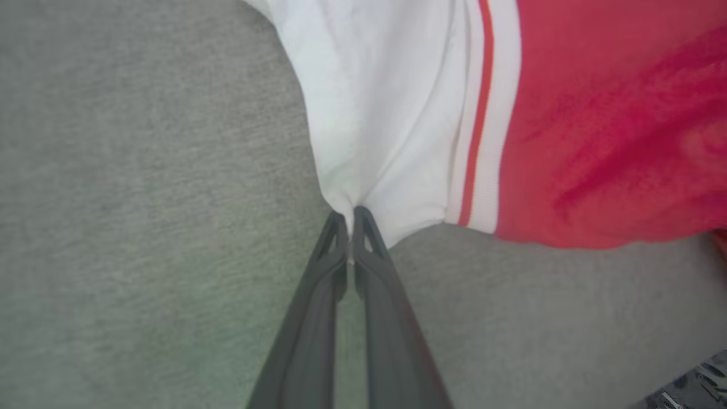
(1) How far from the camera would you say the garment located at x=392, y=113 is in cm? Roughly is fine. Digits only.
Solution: 11
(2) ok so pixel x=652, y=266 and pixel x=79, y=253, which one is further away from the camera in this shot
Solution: pixel x=652, y=266
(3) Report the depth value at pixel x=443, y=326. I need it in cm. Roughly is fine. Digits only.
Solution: 11
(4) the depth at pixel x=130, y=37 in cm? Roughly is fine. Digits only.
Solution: 10
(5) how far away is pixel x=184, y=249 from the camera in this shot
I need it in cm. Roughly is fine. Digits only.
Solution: 10
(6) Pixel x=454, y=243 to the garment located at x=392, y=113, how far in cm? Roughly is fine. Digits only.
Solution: 6
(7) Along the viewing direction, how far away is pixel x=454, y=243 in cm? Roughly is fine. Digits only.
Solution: 11
